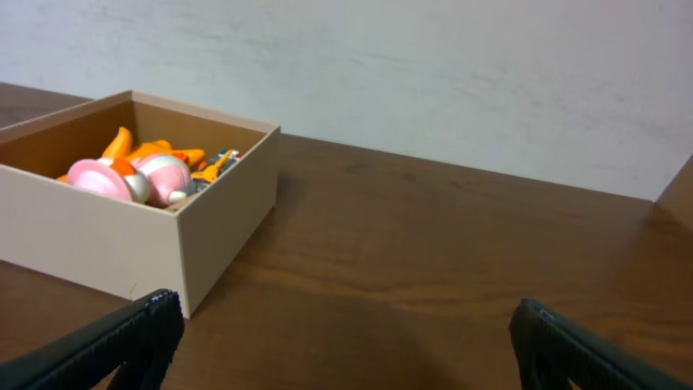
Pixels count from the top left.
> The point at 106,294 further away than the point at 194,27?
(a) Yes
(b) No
b
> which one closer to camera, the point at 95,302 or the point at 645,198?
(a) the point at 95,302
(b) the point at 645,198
a
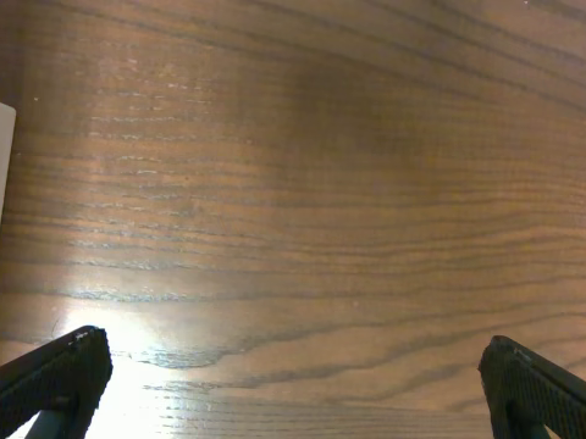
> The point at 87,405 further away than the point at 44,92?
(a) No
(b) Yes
a
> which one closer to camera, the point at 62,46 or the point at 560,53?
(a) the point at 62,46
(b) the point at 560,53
a
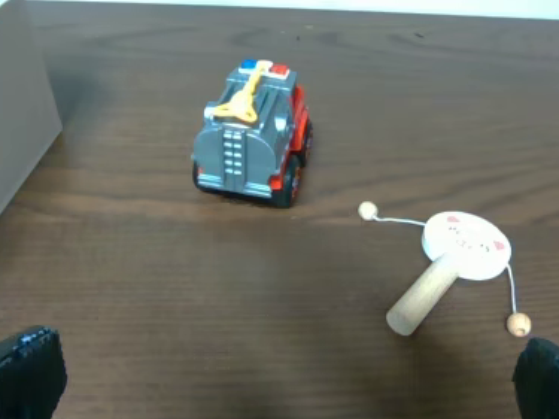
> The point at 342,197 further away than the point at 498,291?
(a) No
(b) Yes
b
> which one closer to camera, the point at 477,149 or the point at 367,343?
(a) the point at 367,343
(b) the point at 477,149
a
